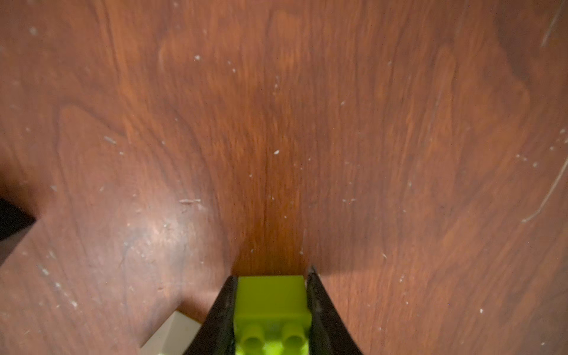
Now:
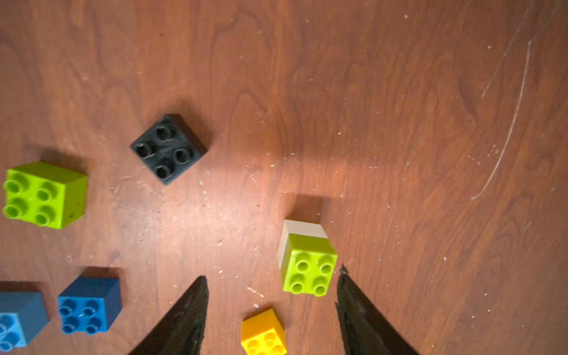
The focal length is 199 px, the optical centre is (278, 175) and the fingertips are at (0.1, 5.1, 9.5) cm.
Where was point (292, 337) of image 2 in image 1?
out of view
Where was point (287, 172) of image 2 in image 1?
[195, 230]
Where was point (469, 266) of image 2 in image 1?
[518, 314]
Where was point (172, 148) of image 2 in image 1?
out of view
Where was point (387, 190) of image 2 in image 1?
[379, 231]
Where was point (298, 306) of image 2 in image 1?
out of view
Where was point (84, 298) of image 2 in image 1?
out of view
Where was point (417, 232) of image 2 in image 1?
[436, 284]
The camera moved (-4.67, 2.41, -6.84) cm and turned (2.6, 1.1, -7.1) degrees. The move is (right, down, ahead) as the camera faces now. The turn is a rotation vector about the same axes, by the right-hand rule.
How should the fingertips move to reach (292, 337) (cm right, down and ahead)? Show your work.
In image 1: out of view, so can't triangulate
Depth ≈ 19.8 cm
Right of the camera ≈ 1.4 cm
Down from the camera ≈ 15.0 cm
Offset = (right, down, depth) - fingertips = (1.4, 15.0, 19.8) - (0.1, 5.1, 9.5) = (1.3, 9.9, 10.3) cm
Between the fingers? no
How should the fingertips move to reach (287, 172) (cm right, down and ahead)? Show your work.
In image 1: (195, 230)
Lens distortion: small
With the camera's turn undone = (195, 230) rotated by (-2.6, -1.1, 7.1) degrees = (183, 229)
Disparity in x = 183 - 287 = -104 px
Pixels from centre = 183 - 278 = -95 px
Depth = (focal length × move right - pixels from centre × move ahead) / disparity = (199 × (-4.67) - (-95) × (-6.84)) / (-104) = (-929.33 - 649.8) / (-104) = -1579.13 / (-104) = 15.2 cm
Right of the camera = (x - centre x) × depth / focal length = (287 - 278) × 15.2 / 199 = 0.7 cm
Down from the camera = (y - centre y) × depth / focal length = (172 - 175) × 15.2 / 199 = -0.2 cm
Offset = (right, down, depth) - fingertips = (0.7, -0.2, 15.2) - (0.1, 5.1, 9.5) = (0.6, -5.3, 5.7) cm
Between the fingers? no
